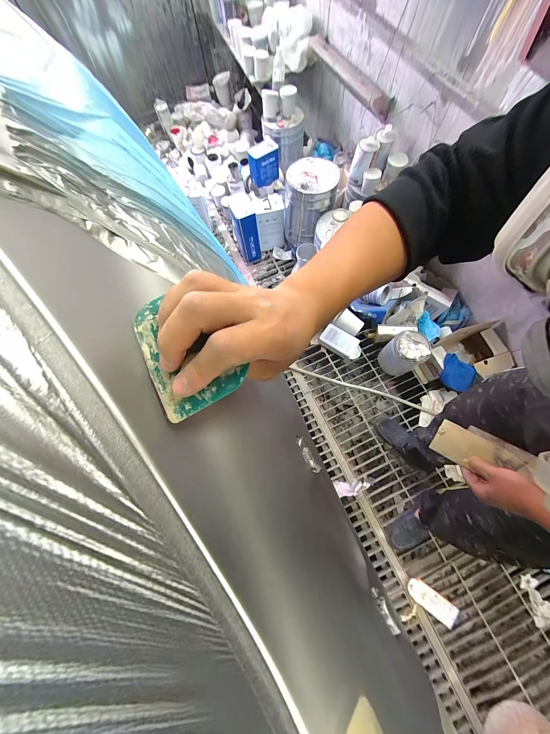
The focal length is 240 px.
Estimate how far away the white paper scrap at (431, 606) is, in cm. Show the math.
Edge pixels: (407, 582), (456, 621)
True span ≈ 24.6 cm
Apparent span = √((456 − 407)² + (621 − 582)²) = 63 px
Depth = focal length × true span / apparent span = 240 × 24.6 / 63 = 93.7 cm
